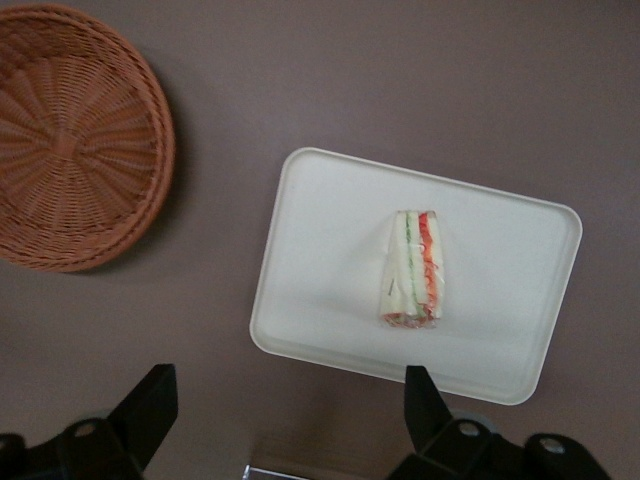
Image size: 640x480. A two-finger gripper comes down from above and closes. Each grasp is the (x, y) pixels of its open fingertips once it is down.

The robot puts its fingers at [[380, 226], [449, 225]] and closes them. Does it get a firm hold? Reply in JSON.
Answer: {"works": false, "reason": "slips"}

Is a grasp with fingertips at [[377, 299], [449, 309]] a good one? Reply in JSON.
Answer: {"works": true}

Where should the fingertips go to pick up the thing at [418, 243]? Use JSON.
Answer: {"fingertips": [[384, 269], [450, 275]]}

